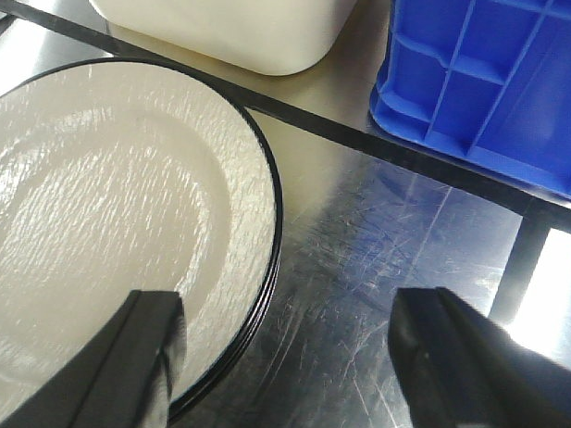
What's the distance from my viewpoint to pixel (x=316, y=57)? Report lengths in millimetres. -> approximately 347 millimetres
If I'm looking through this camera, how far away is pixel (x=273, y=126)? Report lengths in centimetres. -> approximately 35.1 centimetres
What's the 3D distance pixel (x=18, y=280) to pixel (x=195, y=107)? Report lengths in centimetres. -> approximately 14.9 centimetres
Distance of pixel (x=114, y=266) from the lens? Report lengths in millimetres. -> approximately 278 millimetres
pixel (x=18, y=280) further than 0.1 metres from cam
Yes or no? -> yes
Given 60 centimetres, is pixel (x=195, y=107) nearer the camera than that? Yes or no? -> yes
